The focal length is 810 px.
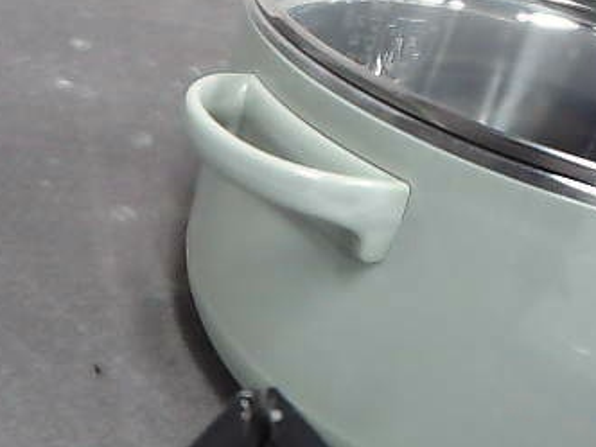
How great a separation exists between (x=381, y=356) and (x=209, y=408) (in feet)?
0.297

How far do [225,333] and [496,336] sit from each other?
0.337 ft

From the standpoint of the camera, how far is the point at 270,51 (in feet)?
0.820

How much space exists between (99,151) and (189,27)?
0.745 ft

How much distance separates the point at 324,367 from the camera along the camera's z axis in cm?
25.2

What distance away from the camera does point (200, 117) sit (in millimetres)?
229

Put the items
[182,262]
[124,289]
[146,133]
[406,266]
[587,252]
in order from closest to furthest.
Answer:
[587,252]
[406,266]
[124,289]
[182,262]
[146,133]

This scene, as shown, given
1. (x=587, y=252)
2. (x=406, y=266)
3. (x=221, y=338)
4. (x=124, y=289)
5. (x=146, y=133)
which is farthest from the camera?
(x=146, y=133)

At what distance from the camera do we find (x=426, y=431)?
0.793 feet

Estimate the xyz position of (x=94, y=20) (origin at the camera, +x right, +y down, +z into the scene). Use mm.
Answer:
(-153, -152, 612)

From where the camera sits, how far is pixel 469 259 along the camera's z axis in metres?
0.215

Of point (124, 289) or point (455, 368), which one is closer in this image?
point (455, 368)

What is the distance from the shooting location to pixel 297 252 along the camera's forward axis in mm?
247

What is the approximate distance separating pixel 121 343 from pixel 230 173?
126 millimetres

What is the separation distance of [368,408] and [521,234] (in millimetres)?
76

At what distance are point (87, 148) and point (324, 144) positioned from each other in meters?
0.251

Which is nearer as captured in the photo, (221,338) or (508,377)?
(508,377)

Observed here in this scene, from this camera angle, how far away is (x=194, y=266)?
309 millimetres

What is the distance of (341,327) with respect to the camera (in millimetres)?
244

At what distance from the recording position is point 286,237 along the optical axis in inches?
9.82

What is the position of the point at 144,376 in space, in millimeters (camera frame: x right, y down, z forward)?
(-59, 58, 308)

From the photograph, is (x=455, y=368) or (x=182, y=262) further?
(x=182, y=262)

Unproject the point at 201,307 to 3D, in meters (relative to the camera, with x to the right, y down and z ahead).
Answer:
(-0.036, 0.032, 0.304)
